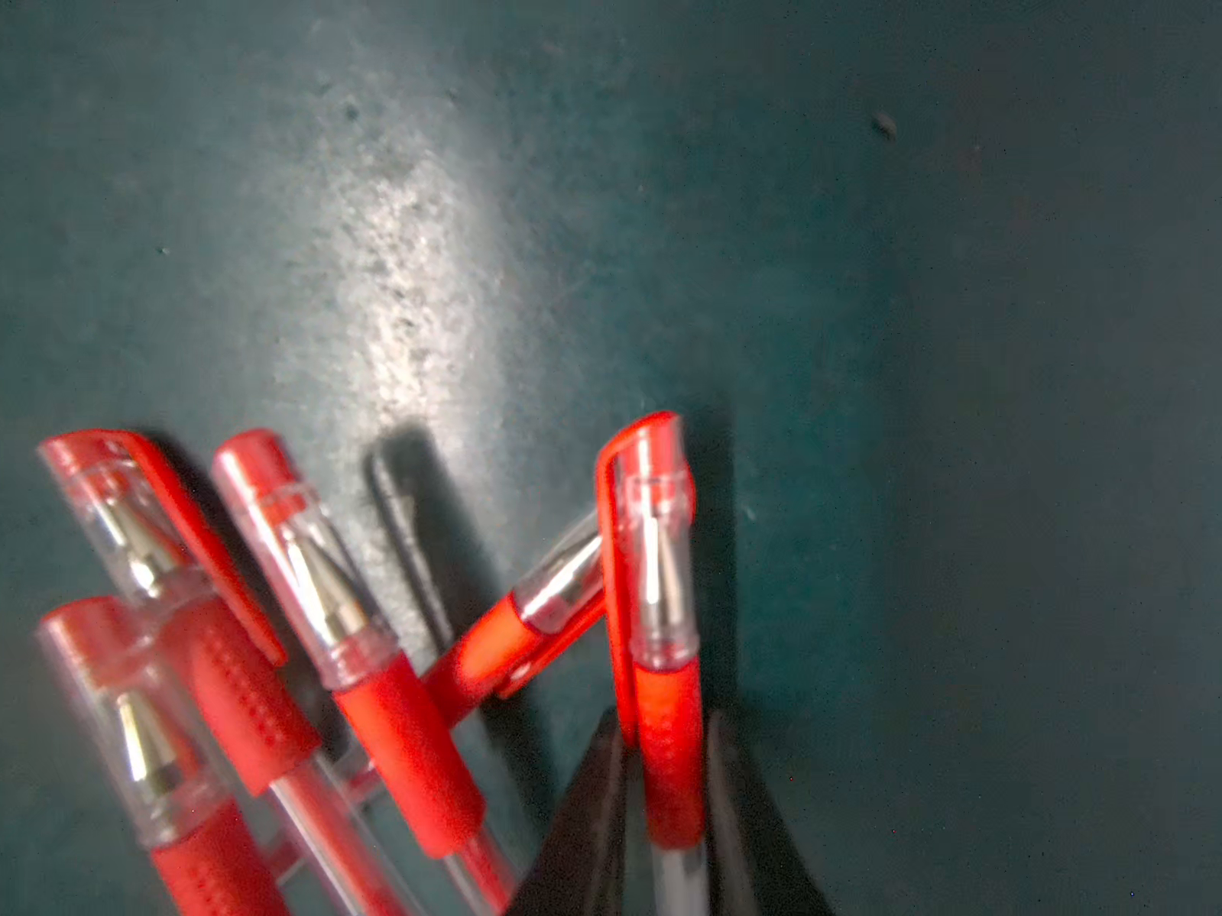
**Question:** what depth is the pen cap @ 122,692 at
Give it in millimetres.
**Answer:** Around 81mm.

